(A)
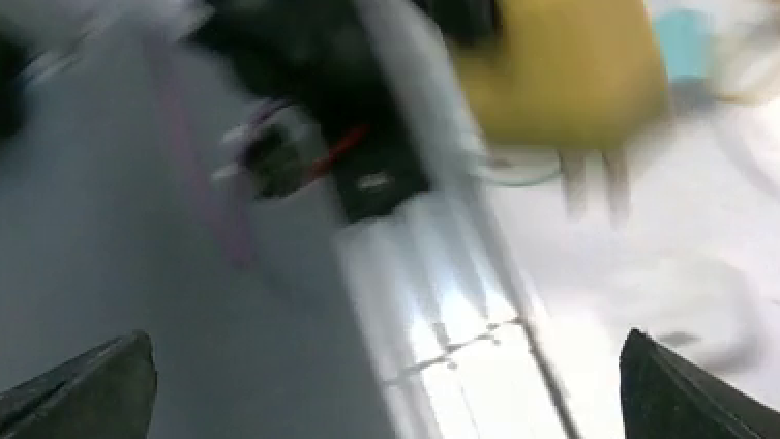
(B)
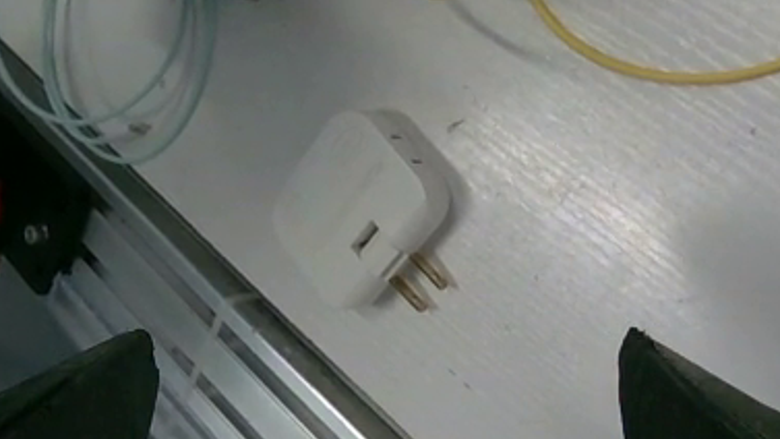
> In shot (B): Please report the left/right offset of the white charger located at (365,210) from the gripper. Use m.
left: 0.012
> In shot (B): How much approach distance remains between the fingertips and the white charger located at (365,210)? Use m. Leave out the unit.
0.119
